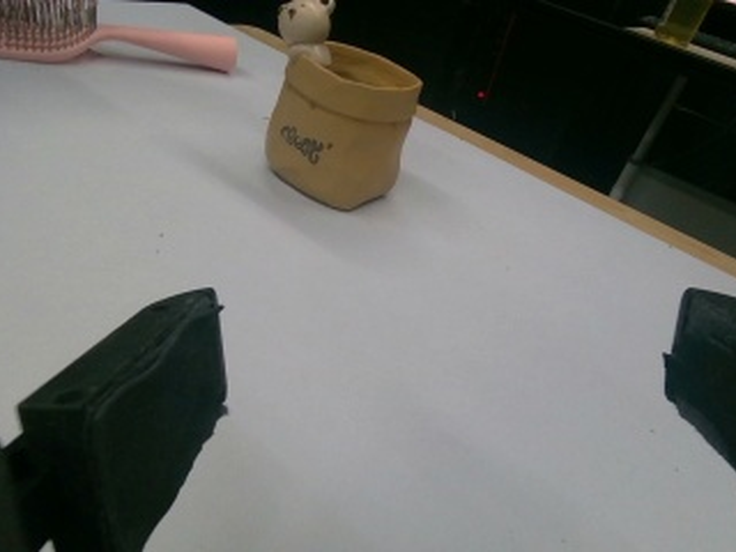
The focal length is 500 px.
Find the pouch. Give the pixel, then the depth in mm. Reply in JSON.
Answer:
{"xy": [341, 127], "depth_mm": 272}

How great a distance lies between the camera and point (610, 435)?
20.3cm

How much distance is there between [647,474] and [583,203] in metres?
0.26

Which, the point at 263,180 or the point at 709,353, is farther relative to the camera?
the point at 263,180

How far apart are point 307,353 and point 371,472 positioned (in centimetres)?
5.7

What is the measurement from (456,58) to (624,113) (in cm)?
65.8

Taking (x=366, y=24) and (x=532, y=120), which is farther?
(x=532, y=120)

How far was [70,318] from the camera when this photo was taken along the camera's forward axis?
7.67 inches

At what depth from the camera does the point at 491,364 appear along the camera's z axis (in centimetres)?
22.2

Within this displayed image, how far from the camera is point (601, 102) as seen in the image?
4.887 feet

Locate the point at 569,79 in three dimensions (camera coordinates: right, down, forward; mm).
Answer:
(649, -634, 1561)

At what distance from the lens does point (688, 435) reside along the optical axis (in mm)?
211

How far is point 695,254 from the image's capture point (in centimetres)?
41.8

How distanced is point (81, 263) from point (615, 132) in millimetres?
1601

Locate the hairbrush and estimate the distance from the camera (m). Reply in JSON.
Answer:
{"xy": [33, 26], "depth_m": 0.375}

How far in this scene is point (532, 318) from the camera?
0.26m

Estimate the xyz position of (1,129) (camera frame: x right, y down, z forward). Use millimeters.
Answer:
(-205, -82, 295)

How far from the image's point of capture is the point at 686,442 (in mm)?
207
